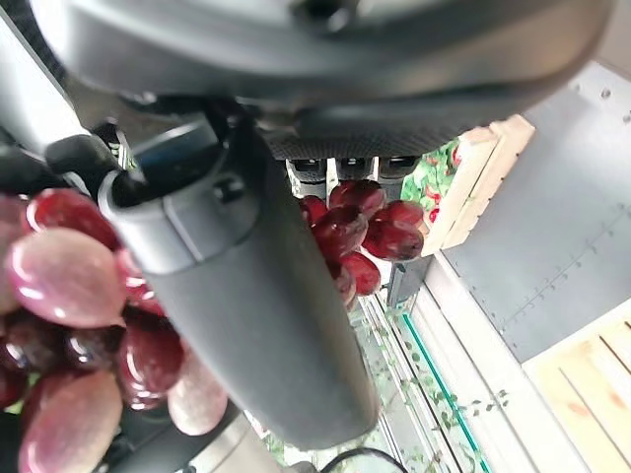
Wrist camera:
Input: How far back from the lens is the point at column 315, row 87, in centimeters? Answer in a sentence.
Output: The estimated depth of the point at column 315, row 87 from the camera is 4.7 centimeters.
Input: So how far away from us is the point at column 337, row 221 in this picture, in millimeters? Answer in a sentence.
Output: Relative to the camera, the point at column 337, row 221 sits at a depth of 103 millimeters.
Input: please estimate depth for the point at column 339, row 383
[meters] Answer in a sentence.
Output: The point at column 339, row 383 has a depth from the camera of 0.071 meters.
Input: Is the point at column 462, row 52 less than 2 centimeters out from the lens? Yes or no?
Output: No
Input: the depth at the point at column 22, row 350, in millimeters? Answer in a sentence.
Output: In camera coordinates, the point at column 22, row 350 has a depth of 82 millimeters.
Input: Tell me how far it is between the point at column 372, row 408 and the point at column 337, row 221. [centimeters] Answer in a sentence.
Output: A string stretched from the point at column 372, row 408 to the point at column 337, row 221 would measure 5.9 centimeters.
